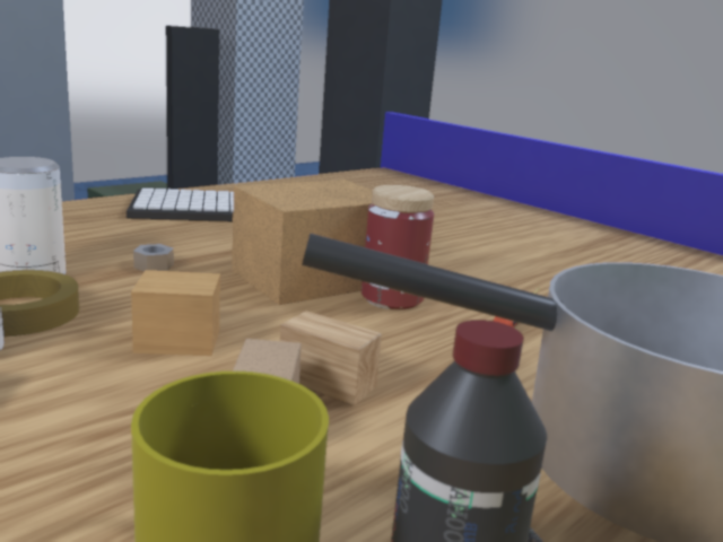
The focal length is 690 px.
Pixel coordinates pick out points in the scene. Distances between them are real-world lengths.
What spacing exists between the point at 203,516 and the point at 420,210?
1.483 ft

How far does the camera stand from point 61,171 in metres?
2.58

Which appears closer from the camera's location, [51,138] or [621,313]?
[621,313]

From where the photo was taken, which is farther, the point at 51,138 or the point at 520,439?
the point at 51,138

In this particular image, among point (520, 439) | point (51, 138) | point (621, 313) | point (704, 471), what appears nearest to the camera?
point (520, 439)

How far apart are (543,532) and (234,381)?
0.675ft

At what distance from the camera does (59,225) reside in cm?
69.9

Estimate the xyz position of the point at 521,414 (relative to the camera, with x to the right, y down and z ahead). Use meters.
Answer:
(0.069, 0.063, 0.298)

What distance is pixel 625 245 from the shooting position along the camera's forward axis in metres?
1.04

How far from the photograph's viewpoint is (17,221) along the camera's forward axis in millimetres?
667

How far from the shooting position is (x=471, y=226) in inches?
42.19

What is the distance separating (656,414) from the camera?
15.24 inches

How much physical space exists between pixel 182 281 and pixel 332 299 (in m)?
0.19

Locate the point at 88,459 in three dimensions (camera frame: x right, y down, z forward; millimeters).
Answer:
(-174, 120, 437)

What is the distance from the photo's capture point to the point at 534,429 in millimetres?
302

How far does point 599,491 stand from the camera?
1.386ft

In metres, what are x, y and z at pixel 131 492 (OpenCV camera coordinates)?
(-0.137, 0.132, 0.410)

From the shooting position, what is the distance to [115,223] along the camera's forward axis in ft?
3.06

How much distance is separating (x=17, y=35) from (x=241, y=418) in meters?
2.44

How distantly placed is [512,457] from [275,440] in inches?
5.21

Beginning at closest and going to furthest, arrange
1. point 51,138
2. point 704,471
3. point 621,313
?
1. point 704,471
2. point 621,313
3. point 51,138

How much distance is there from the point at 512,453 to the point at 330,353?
0.25m
